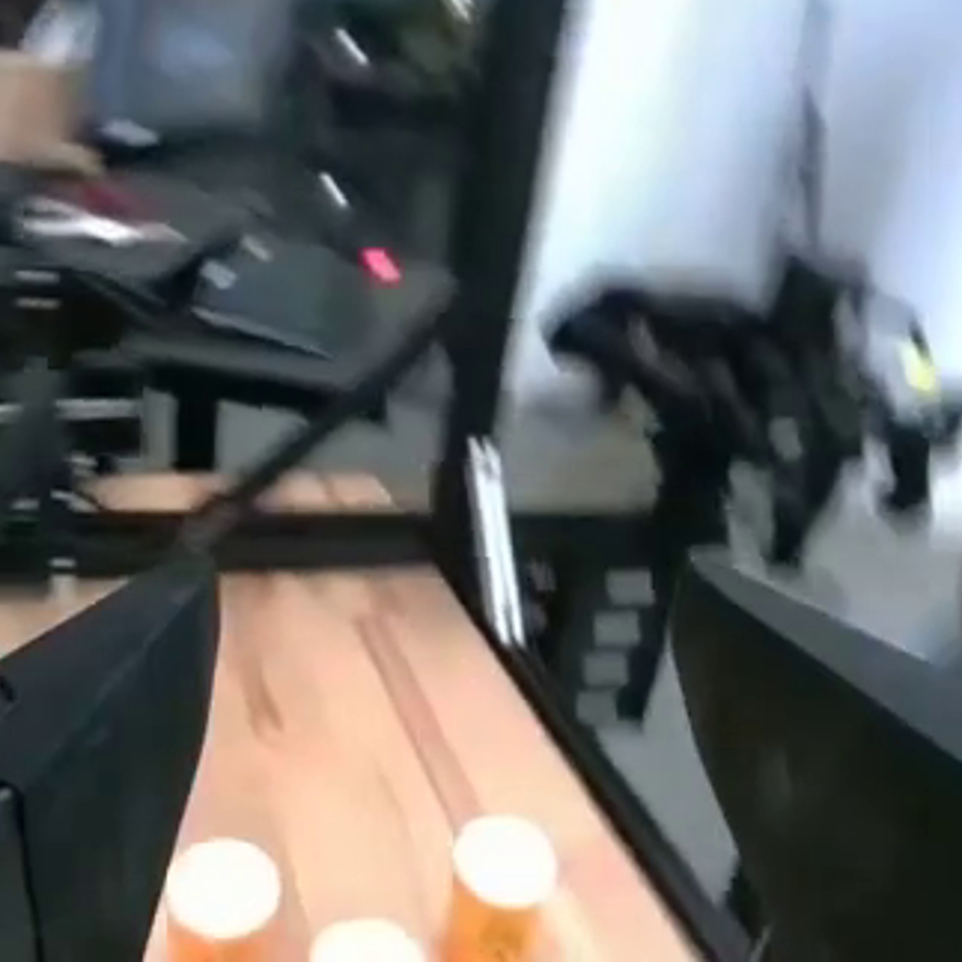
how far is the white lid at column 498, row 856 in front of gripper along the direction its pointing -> Roughly 25.3 centimetres.
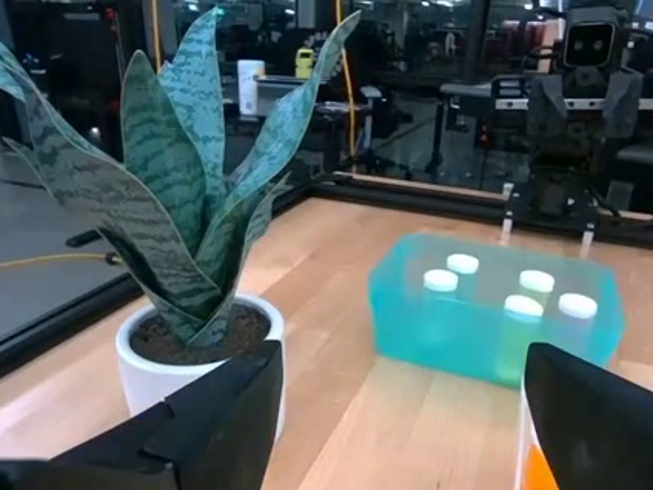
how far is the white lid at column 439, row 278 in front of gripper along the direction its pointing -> Roughly 28.9 centimetres.
